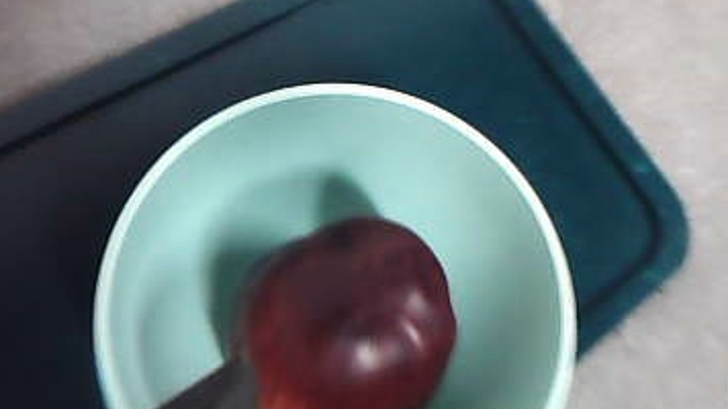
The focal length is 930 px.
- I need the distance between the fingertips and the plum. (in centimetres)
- 11.4 centimeters
